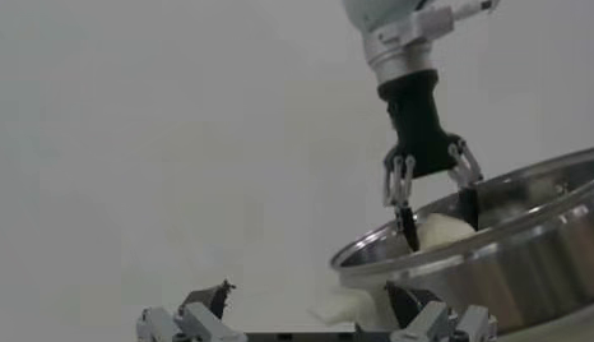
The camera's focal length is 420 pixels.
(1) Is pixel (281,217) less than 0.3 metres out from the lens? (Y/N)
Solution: N
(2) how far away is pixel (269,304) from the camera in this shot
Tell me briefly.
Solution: The depth at pixel (269,304) is 0.71 metres.
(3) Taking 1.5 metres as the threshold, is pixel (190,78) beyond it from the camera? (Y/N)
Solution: N
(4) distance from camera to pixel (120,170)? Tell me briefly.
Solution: The distance from the camera to pixel (120,170) is 0.69 metres.
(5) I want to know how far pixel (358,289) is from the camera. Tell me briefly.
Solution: Pixel (358,289) has a depth from the camera of 0.34 metres.
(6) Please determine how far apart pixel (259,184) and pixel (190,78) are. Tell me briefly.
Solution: Straight-line distance, pixel (259,184) to pixel (190,78): 0.22 metres.
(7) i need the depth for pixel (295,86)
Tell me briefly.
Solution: Along the camera's viewing axis, pixel (295,86) is 0.76 metres out.
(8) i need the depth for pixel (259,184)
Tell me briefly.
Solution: Pixel (259,184) has a depth from the camera of 0.73 metres.
